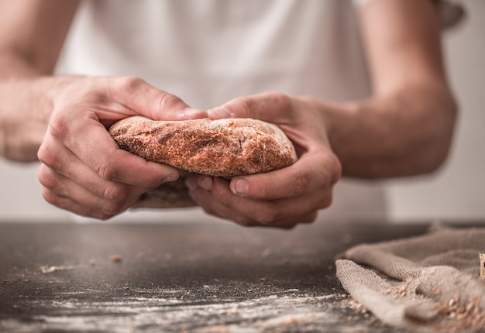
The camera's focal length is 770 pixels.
The z-distance from the camera to the crusty bread located at 202,150 is 61 centimeters.
